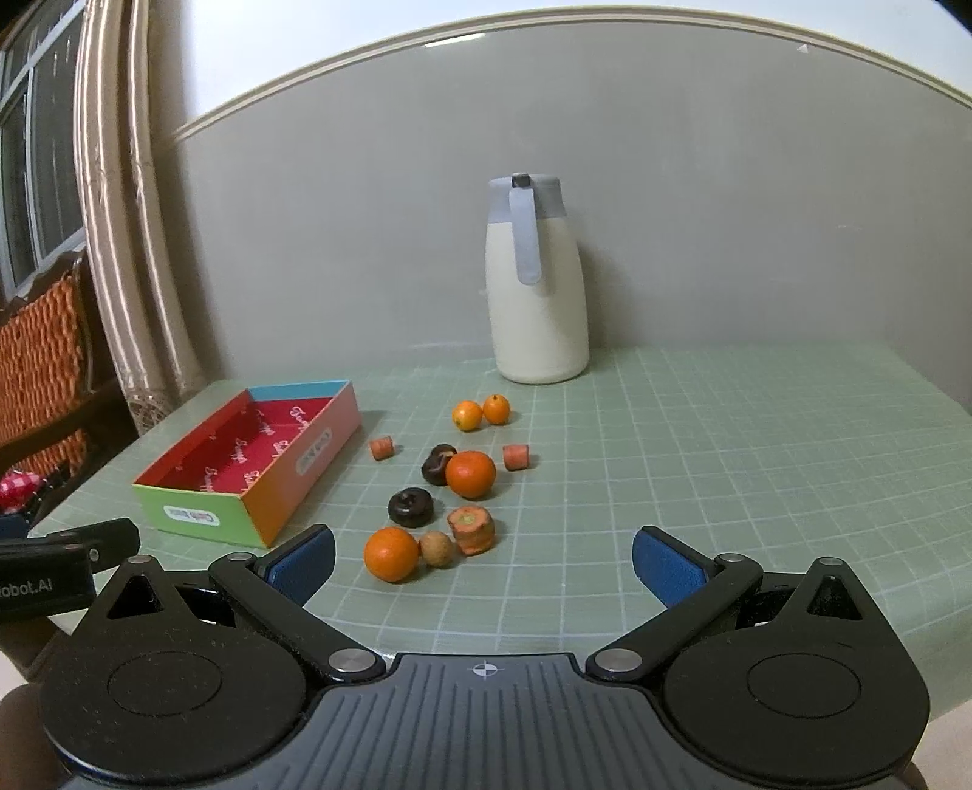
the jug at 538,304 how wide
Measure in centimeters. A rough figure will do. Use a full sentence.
For the jug at 538,304, the width is 12 cm.

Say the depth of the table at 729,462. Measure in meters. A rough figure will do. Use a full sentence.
The camera is separated from the table at 729,462 by 0.37 m.

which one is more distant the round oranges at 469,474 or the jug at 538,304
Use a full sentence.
Comparing how far the round oranges at 469,474 and the jug at 538,304 are from the camera, the farther is the jug.

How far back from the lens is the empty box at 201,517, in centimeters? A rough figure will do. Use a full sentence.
The distance from the camera to the empty box at 201,517 is 34 cm.

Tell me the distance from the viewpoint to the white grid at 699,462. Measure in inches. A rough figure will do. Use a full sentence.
Relative to the camera, the white grid at 699,462 sits at a depth of 15 in.

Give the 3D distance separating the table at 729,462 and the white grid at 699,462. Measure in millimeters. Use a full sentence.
The distance from the table at 729,462 to the white grid at 699,462 is 30 mm.

